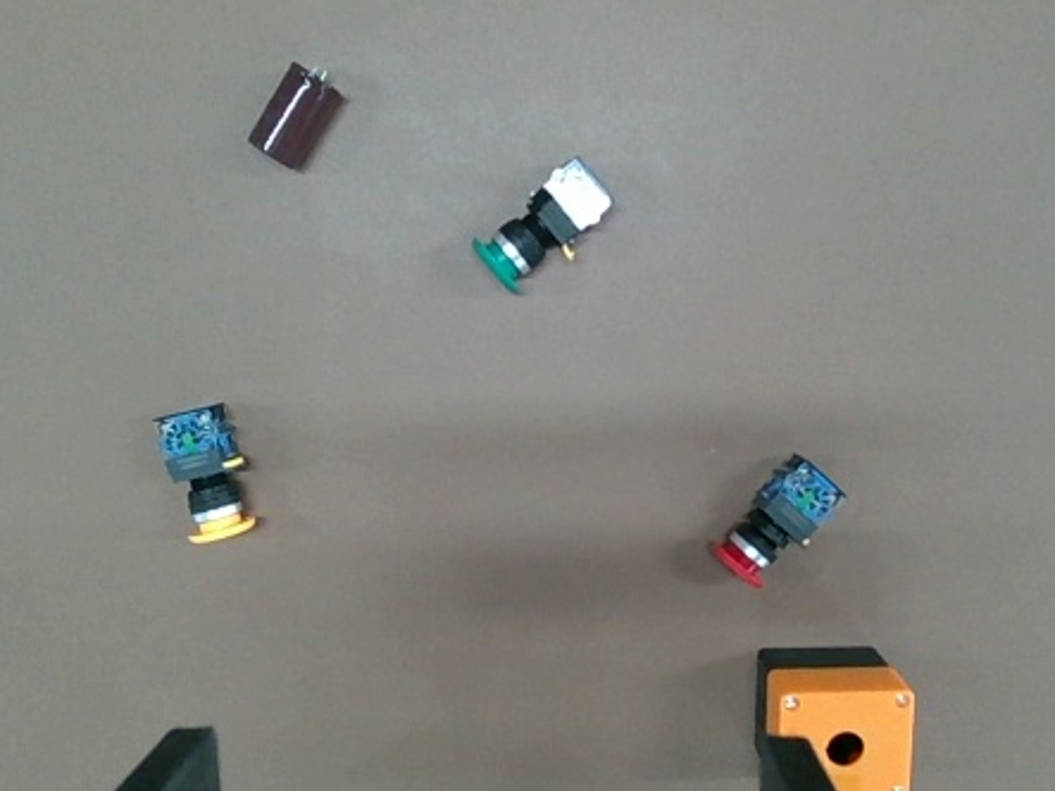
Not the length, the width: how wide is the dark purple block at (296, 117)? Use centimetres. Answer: 3.1
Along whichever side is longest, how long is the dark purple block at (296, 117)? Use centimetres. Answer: 5.2
